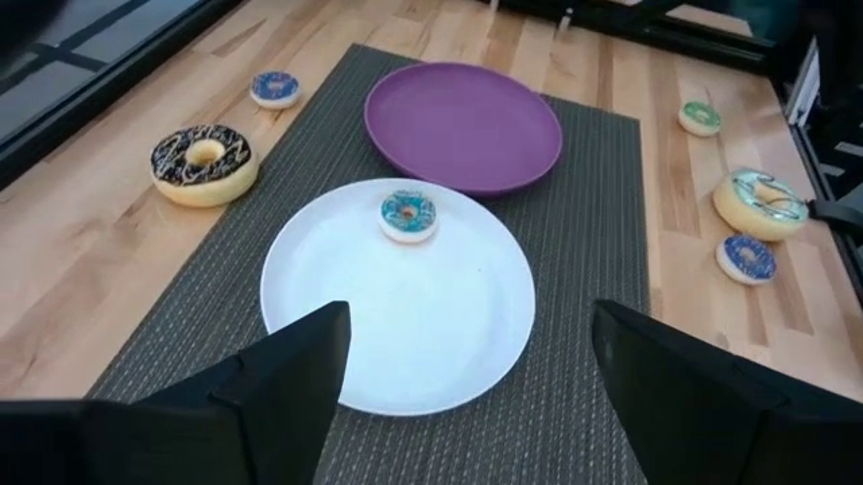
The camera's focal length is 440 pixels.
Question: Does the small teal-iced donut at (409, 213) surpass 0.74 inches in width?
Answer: Yep.

